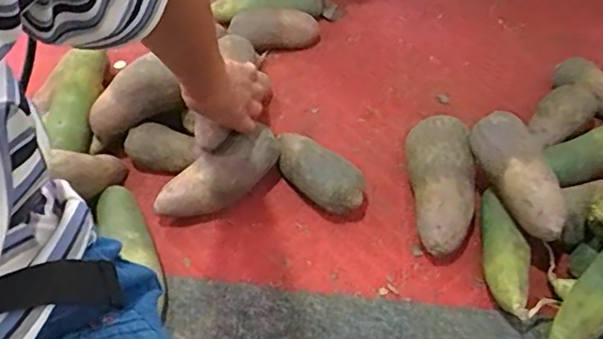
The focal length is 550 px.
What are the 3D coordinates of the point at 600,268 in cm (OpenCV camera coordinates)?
(29.4, 9.7, 53.7)

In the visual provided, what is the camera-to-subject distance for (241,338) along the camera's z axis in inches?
24.03

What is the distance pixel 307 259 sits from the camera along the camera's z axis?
680mm

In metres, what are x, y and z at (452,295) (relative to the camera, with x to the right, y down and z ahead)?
(0.176, 0.147, 0.636)

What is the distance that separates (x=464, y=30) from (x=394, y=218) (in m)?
0.46

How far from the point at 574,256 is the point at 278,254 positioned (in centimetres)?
34.9

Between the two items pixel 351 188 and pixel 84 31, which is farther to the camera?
pixel 351 188

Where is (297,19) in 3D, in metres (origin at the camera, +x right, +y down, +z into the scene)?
(-0.007, -0.247, 0.899)

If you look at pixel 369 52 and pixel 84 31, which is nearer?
pixel 84 31

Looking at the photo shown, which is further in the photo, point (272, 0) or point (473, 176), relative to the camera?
point (272, 0)

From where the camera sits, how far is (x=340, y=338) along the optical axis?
23.65 inches

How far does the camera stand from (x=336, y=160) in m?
0.69

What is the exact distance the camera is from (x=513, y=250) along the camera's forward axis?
0.62 meters

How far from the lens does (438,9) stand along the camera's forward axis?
1.02 metres

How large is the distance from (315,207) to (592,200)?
0.33 m

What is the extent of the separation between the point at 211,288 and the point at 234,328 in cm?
5.9

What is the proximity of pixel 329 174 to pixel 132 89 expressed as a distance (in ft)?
0.92

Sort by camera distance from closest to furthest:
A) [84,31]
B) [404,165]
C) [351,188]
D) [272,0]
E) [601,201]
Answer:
[84,31], [601,201], [351,188], [404,165], [272,0]

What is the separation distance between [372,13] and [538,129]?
1.398 feet

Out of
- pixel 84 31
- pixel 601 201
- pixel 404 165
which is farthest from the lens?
pixel 404 165

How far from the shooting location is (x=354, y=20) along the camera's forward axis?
3.300 ft

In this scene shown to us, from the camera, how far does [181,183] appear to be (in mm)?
678

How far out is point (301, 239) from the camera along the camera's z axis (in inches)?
27.56
